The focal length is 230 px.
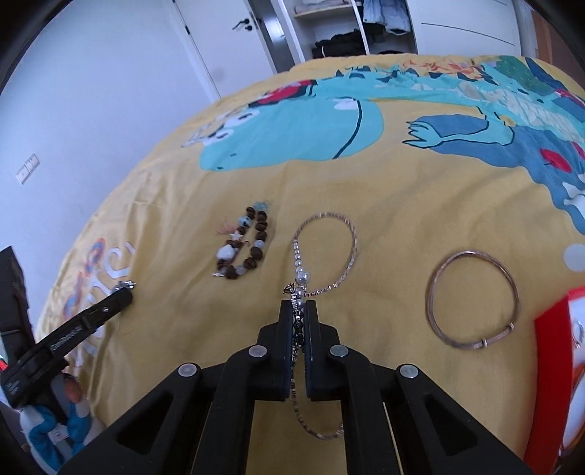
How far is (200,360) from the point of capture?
0.139 metres

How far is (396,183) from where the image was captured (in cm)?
18.0

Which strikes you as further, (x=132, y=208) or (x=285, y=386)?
(x=132, y=208)

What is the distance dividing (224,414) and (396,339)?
4.02 inches

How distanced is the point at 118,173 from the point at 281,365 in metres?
1.729

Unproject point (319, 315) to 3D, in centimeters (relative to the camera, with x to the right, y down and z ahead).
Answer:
(1.4, 4.2, 13.7)

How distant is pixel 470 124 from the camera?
201 millimetres

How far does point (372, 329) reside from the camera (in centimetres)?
12.2

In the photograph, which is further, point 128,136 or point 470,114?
point 128,136

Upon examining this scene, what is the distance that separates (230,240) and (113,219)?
0.369m

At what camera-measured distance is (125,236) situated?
27.8 centimetres

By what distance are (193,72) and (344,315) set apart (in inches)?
95.66

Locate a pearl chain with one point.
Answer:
[322, 252]

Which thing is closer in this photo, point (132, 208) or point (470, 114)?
point (470, 114)

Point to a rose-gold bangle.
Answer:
(474,300)

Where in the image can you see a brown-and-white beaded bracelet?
(242, 249)

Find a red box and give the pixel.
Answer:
(548, 384)

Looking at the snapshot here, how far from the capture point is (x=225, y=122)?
18.27 inches

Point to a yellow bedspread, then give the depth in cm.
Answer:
(384, 205), 17.1 cm

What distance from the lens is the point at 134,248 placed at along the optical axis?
0.251 metres

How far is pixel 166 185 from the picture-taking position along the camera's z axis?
1.092ft

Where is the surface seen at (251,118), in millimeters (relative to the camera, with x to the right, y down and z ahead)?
(-97, -276, 411)
